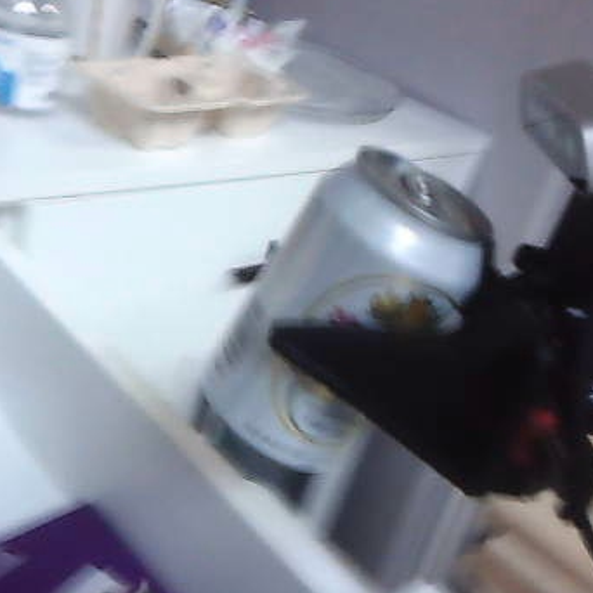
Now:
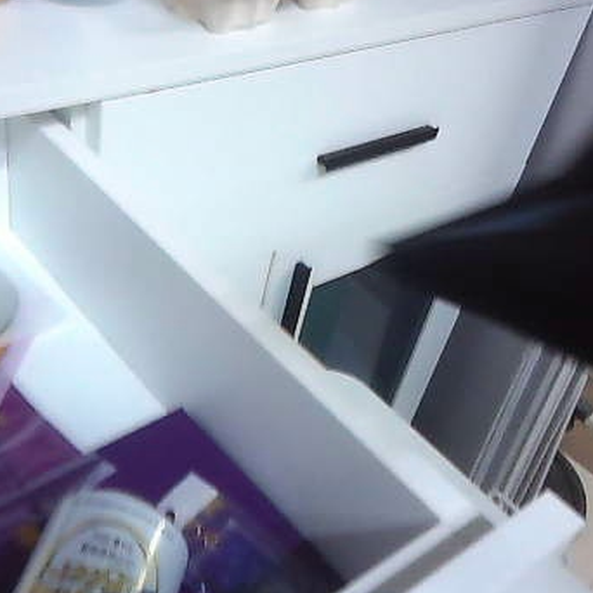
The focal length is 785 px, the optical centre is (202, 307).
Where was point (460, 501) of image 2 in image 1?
[347, 591]
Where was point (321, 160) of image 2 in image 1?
[234, 273]
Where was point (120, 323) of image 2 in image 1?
[31, 415]
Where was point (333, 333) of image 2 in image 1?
hidden
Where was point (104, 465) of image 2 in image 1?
[6, 558]
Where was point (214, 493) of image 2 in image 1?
[113, 586]
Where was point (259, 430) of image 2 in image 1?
[161, 523]
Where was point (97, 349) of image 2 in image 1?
[6, 440]
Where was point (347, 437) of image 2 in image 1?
[245, 528]
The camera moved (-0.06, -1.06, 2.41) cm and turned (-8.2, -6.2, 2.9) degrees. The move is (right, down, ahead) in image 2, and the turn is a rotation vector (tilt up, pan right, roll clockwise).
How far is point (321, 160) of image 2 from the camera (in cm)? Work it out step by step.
In image 1: (234, 273)
Lens distortion: small
Corrected for the turn = (234, 273) rotated by (8.2, 6.2, -2.9) degrees = (316, 154)
Parallax in y = 154 - 160 = -6 px, too small to triangulate
Depth ~ 69.7 cm
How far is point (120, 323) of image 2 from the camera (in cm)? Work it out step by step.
In image 1: (31, 415)
Lens distortion: small
Corrected for the turn = (31, 415) rotated by (8.2, 6.2, -2.9) degrees = (122, 307)
Parallax in y = 307 - 323 = -16 px
Pixels from centre = 307 - 307 = 0 px
Depth = (focal length * move down - pixels from centre * move ahead) / parallax = (785 * (-1.06) - 0 * 2.41) / (-16) = (-832.1 - 0) / (-16) = -832.1 / (-16) = 52.0 cm
